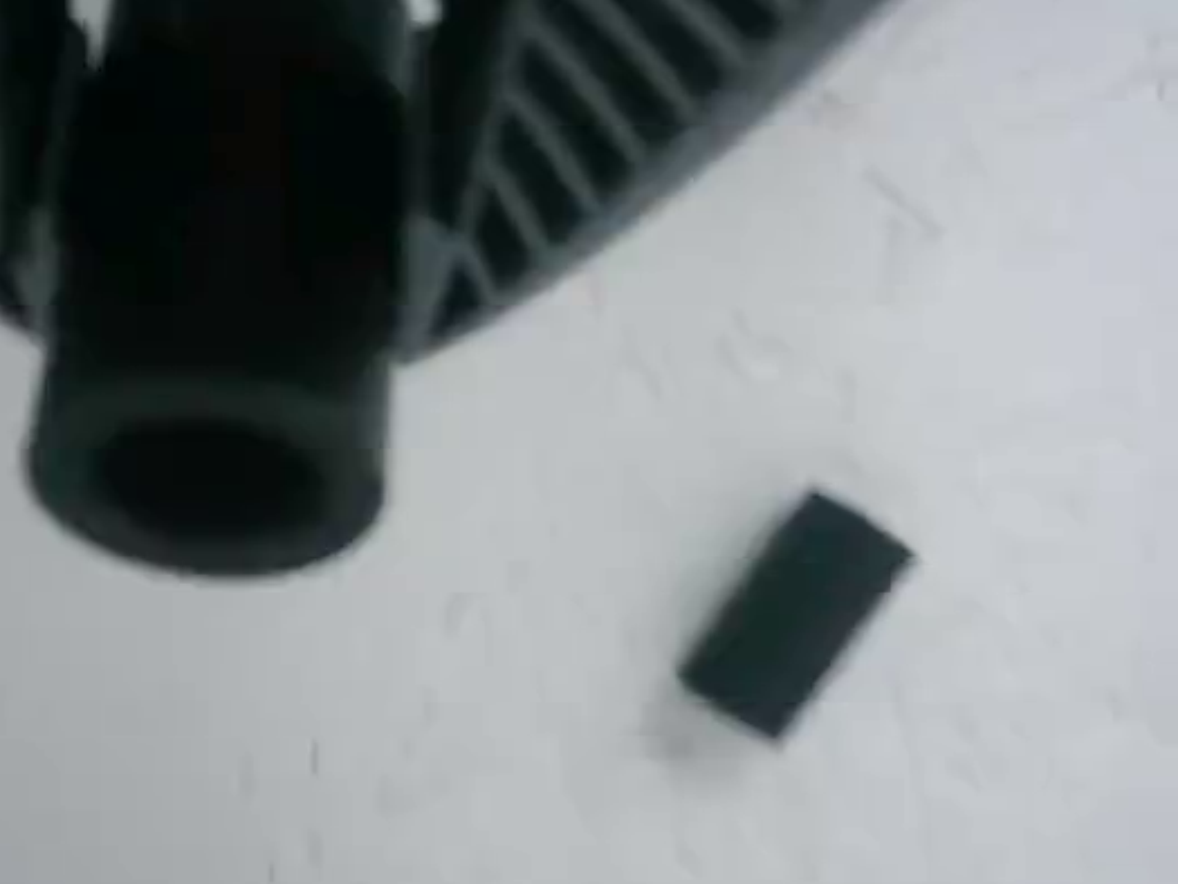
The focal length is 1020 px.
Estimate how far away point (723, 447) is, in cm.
27.6
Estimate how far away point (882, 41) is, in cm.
28.9
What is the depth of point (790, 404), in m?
0.275
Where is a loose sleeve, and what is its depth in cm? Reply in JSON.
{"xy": [797, 609], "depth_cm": 25.3}
